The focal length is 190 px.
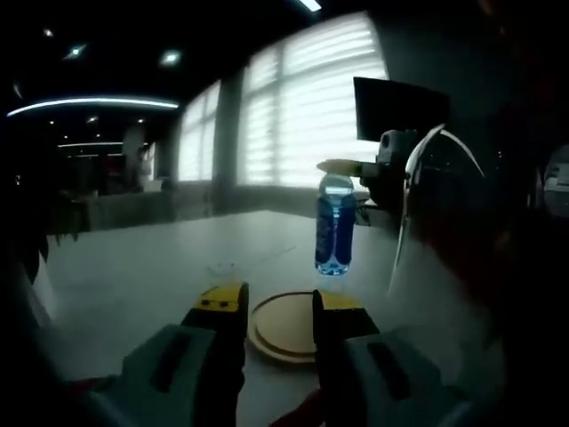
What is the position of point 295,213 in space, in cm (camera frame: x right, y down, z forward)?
(5.4, 4.4, 177.8)

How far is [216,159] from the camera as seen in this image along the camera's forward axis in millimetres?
2559

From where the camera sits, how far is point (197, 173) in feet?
9.762

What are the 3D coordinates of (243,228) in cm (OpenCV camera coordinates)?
(-22.1, 9.4, 86.8)

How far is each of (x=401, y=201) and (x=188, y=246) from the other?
2.086 ft

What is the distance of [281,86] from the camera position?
1.717m

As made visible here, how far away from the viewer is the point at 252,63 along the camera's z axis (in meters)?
1.973

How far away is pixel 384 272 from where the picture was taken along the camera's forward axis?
1.349 feet

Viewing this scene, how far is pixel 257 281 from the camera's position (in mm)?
389

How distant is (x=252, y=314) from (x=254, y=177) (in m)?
1.912

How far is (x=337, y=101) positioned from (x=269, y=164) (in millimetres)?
924

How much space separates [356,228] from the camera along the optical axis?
0.913 metres

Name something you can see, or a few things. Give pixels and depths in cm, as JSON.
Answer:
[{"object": "dark monitor", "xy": [398, 108], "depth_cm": 78.8}, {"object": "round wooden cover", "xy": [282, 324], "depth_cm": 23.4}, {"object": "white table", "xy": [142, 277], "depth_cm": 32.6}]

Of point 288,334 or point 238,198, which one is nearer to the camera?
point 288,334

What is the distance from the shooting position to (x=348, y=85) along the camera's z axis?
4.221 feet

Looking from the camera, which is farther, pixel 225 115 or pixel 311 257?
pixel 225 115

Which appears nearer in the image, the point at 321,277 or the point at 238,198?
the point at 321,277

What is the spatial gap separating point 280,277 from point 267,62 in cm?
242.0
